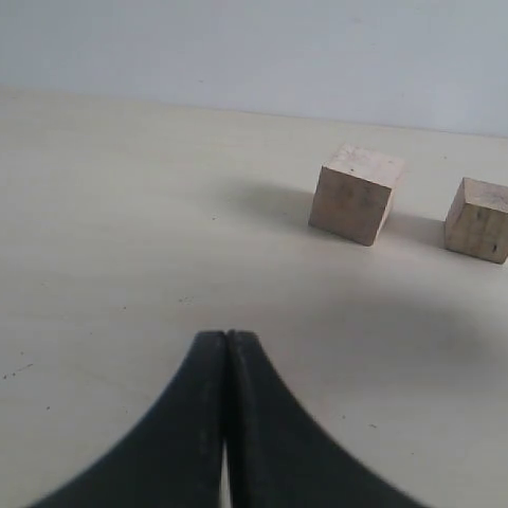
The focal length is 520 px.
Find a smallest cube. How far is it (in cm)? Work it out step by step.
Location: (485, 222)
Edge pixels: (475, 256), (495, 184)
Apparent size = sqrt((495 - 475)**2 + (256 - 184)**2) = 75 px
True size ~ 6.3 cm
Distance from the camera = focal length * true size / apparent size = 520 * 6.3 / 75 = 43.7 cm
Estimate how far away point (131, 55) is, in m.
0.65
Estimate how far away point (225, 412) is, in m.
0.10
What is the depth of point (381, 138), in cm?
63.7
